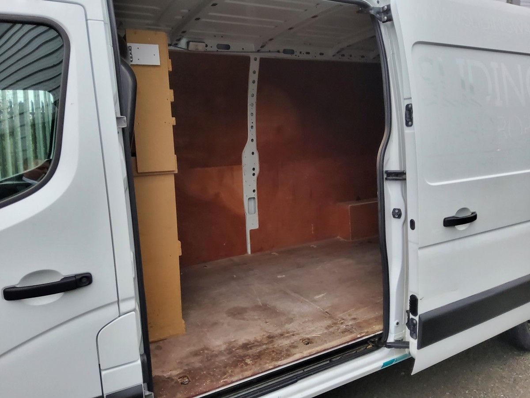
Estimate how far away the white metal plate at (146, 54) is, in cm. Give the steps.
Endpoints: (129, 54), (159, 55)
Actual size ≈ 15.0 cm
Size in pixels = √((159 - 129)² + (55 - 54)²) = 30 px
Focal length ≈ 400 px
Depth = focal length · actual size / size in pixels = 400 · 15.0 / 30 = 200.0 cm
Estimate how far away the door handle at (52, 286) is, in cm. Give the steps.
Endpoints: (3, 296), (92, 279)
Actual size ≈ 27.5 cm
Size in pixels = √((92 - 3)² + (296 - 279)²) = 91 px
Depth = focal length · actual size / size in pixels = 400 · 27.5 / 91 = 120.9 cm
